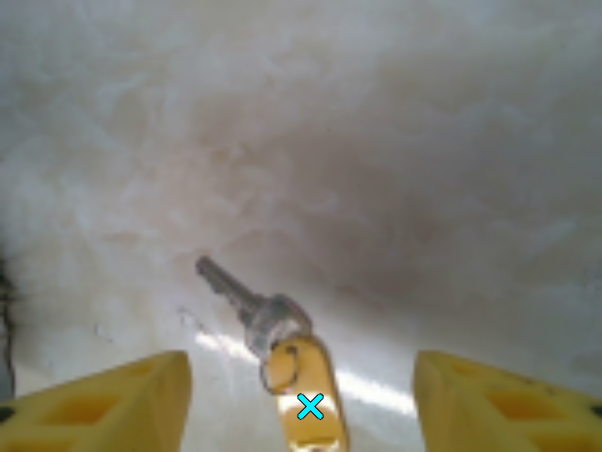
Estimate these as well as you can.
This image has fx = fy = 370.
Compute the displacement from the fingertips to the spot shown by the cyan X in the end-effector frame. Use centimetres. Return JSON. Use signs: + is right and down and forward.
{"right_cm": 0.3, "down_cm": 4.1, "forward_cm": 2.2}

